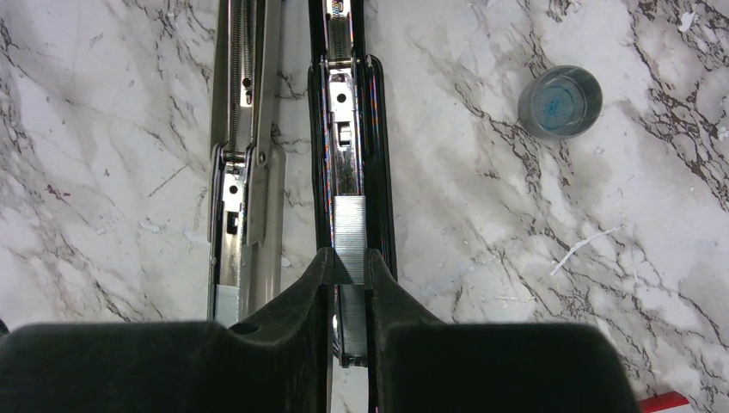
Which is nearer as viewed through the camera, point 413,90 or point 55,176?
point 413,90

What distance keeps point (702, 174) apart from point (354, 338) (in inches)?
7.24

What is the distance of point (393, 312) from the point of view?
8.3 centimetres

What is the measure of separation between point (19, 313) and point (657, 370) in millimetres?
358

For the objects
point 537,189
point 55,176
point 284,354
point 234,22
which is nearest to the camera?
point 284,354

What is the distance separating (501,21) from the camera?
18.0 centimetres

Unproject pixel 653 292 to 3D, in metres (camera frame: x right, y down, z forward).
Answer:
(0.145, 0.042, 0.187)

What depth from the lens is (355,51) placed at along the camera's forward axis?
16.1 cm

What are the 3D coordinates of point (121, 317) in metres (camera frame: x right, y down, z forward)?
(-0.142, 0.063, 0.214)

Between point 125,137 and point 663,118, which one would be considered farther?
point 125,137

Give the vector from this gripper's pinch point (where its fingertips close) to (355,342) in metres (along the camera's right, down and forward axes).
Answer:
(0.001, 0.036, 0.004)

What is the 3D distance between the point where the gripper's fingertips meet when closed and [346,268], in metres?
0.007

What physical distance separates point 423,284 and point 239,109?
0.126 meters

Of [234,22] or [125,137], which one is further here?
[125,137]

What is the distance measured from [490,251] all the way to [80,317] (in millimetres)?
236

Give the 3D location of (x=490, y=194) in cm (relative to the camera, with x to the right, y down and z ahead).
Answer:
(6.3, -0.7, 18.9)

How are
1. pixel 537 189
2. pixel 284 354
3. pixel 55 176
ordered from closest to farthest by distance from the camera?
pixel 284 354, pixel 537 189, pixel 55 176

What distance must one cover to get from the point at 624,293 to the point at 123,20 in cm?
29.7

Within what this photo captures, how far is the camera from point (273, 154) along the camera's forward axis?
0.187 m

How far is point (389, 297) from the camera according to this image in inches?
3.67

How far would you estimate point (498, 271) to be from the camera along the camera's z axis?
19.2cm

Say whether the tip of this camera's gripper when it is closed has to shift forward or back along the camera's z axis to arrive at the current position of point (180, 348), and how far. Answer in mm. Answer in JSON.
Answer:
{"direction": "back", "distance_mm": 117}

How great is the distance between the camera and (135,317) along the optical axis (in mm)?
213

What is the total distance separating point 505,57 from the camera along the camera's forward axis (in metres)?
0.181

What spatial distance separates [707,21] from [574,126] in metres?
0.076

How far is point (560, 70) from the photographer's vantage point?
0.165 m

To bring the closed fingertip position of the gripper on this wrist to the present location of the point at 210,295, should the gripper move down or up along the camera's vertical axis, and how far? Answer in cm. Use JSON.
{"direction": "down", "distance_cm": 2.3}
